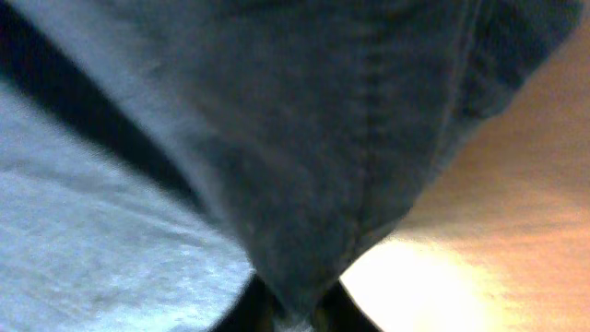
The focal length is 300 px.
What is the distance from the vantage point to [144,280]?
0.134m

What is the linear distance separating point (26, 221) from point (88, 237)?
0.085 ft

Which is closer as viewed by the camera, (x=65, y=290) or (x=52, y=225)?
(x=52, y=225)

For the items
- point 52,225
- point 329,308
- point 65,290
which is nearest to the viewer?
point 329,308

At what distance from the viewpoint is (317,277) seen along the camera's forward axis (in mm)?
81

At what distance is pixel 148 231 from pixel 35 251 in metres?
0.061

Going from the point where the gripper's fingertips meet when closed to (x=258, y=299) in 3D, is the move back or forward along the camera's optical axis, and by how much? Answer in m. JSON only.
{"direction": "back", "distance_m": 0.029}

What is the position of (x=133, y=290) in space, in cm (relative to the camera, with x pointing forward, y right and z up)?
(13.8, -7.4, -5.8)

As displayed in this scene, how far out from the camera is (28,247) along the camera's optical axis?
134 mm

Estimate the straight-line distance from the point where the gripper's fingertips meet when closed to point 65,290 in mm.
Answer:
128

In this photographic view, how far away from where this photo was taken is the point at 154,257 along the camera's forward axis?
0.127 meters

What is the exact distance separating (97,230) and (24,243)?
39 millimetres

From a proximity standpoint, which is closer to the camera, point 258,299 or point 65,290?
point 258,299

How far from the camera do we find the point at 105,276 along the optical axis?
0.452ft

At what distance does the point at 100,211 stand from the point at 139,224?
0.017m

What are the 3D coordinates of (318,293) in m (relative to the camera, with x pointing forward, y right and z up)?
(0.070, 0.006, -0.030)

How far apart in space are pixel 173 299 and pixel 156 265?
0.76 inches

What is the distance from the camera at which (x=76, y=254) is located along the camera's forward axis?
0.134 m

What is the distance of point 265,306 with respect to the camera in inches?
2.52

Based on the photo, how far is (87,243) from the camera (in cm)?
12.9

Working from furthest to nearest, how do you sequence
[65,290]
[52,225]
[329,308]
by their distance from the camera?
[65,290]
[52,225]
[329,308]

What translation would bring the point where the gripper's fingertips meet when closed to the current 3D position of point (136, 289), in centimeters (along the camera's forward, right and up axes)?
(4.3, -7.2, -2.3)

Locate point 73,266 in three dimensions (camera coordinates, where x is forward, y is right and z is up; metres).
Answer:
(0.138, -0.102, -0.048)

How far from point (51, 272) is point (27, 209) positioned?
0.040 meters

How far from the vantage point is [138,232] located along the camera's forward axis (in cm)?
12.2
